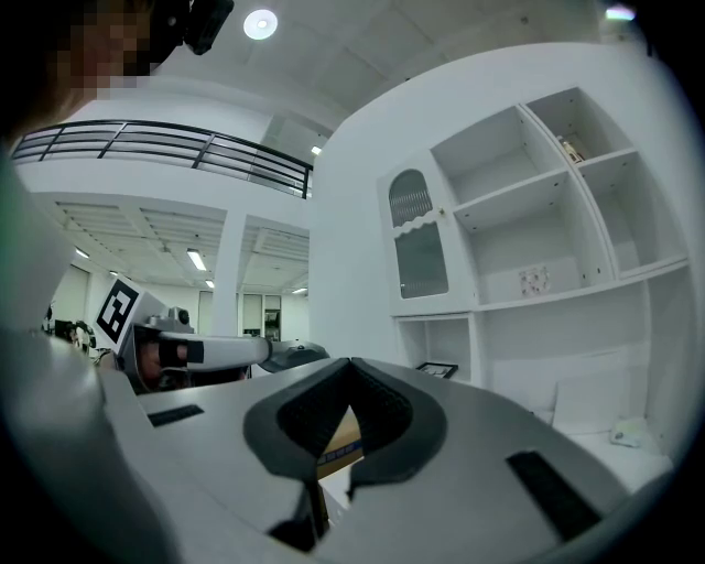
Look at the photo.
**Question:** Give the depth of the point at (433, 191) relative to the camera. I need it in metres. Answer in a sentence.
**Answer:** The estimated depth of the point at (433, 191) from the camera is 0.52 metres.

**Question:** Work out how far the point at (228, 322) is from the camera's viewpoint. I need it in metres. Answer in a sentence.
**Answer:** From the lens, the point at (228, 322) is about 1.31 metres away.

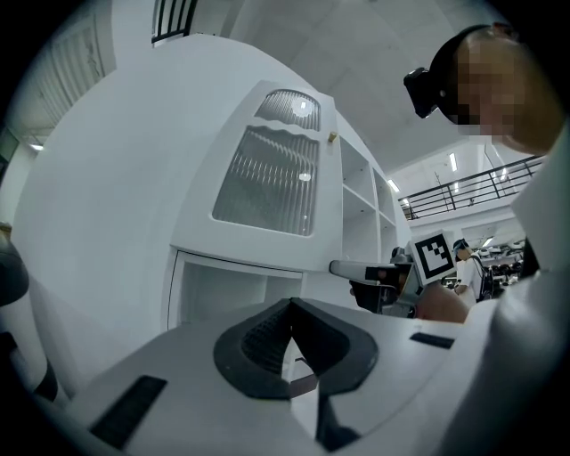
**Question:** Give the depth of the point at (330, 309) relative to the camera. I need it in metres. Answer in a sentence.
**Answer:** The estimated depth of the point at (330, 309) from the camera is 0.08 metres.

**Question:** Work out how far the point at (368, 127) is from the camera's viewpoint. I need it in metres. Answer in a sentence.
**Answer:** From the lens, the point at (368, 127) is about 3.39 metres away.

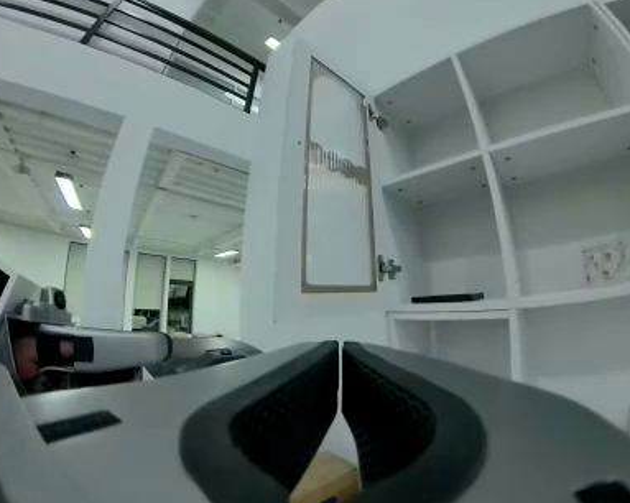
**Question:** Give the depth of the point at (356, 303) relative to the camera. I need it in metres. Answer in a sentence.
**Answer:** The estimated depth of the point at (356, 303) from the camera is 0.50 metres.

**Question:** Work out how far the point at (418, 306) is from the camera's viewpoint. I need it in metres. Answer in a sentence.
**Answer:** From the lens, the point at (418, 306) is about 0.50 metres away.

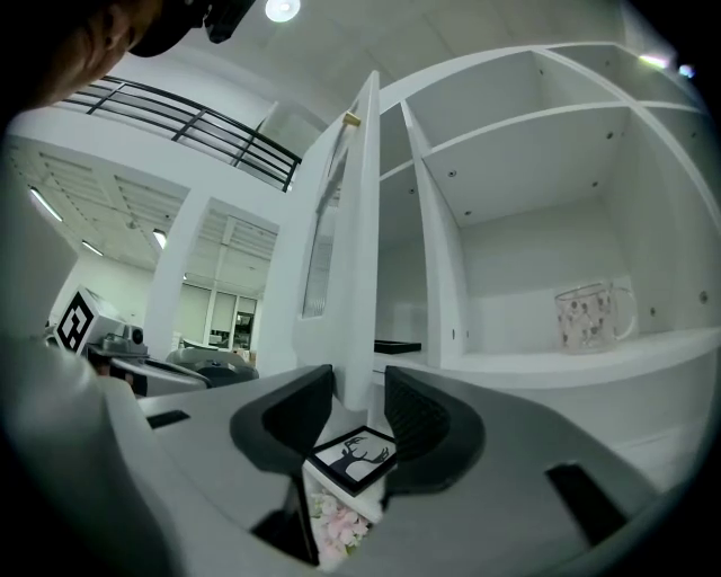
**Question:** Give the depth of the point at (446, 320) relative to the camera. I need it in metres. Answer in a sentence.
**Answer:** The estimated depth of the point at (446, 320) from the camera is 0.18 metres.

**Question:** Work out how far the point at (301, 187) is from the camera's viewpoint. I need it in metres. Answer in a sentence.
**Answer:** From the lens, the point at (301, 187) is about 1.60 metres away.

